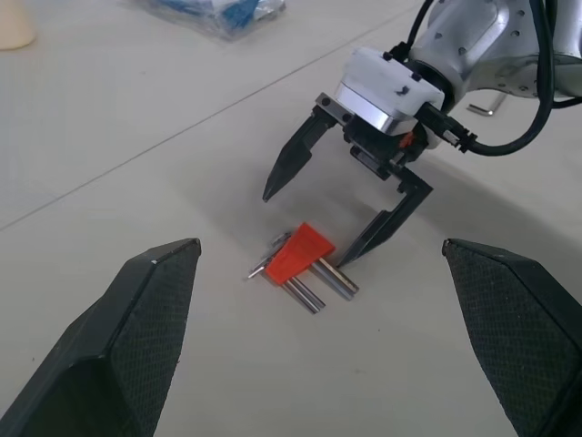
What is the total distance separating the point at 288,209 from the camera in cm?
29.4

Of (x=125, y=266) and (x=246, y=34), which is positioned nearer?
(x=125, y=266)

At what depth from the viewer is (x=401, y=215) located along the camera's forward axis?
23.4cm

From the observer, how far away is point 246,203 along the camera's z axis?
296mm

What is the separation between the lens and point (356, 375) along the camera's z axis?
0.211 metres

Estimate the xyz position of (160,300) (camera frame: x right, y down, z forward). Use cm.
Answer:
(-2.8, 1.7, 7.4)

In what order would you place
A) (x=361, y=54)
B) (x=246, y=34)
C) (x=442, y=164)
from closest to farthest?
(x=361, y=54)
(x=442, y=164)
(x=246, y=34)

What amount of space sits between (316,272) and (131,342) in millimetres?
202

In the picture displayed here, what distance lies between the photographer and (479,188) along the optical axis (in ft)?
1.056

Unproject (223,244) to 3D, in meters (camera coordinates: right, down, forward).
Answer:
(-0.055, 0.021, 0.271)

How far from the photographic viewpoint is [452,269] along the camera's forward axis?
0.100 metres

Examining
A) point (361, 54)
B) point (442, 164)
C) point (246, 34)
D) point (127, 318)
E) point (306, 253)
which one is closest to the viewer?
point (127, 318)

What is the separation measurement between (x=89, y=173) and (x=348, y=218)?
0.229 m

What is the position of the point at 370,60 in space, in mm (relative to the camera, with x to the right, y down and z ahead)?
(41, -87, 199)

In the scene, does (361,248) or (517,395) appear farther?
(361,248)

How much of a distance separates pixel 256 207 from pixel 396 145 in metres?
0.123

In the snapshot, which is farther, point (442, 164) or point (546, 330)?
point (442, 164)

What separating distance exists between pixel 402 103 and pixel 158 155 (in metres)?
0.229

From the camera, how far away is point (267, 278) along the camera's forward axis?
0.255 metres

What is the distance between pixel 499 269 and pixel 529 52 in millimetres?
190

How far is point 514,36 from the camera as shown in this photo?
0.682 ft

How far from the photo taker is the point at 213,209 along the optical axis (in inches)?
11.42
